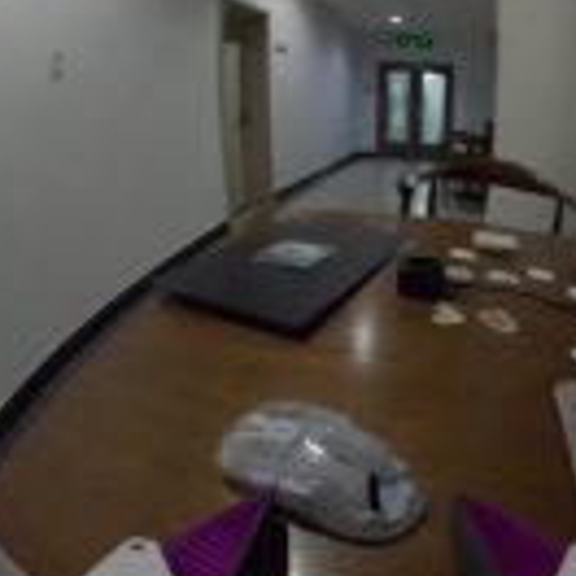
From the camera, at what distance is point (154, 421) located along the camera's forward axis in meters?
0.268

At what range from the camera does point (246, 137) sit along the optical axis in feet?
11.936

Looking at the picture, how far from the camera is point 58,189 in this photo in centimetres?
157.4

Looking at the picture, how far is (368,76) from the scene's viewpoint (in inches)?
238.75

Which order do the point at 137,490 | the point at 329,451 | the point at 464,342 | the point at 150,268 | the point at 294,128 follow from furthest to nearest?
the point at 294,128 → the point at 150,268 → the point at 464,342 → the point at 137,490 → the point at 329,451

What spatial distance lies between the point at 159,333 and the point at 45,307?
1.613m

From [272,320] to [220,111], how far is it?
9.485 feet

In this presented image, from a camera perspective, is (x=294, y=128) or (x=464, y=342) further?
(x=294, y=128)

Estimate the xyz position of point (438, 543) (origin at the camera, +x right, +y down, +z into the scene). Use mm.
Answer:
(74, 131, 154)

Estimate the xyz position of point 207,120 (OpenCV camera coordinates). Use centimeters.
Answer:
(-65.5, -128.8, 265.6)

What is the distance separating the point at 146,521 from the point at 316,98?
17.229ft

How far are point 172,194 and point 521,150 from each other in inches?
81.85

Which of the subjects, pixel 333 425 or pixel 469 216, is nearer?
pixel 333 425

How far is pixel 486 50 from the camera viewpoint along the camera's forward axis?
493.7 centimetres

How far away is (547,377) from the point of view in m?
0.255

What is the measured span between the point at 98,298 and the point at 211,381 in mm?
1929

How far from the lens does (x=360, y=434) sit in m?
0.200

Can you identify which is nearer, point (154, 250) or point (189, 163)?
point (154, 250)

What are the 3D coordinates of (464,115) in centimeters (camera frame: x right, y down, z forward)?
(283.9, -316.8, 567.2)

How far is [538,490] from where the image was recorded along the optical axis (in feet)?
0.546

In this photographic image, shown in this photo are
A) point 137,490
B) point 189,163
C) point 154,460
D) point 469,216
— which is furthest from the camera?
point 469,216

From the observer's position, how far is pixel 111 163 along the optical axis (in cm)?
189.0

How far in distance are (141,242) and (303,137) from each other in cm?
293.5
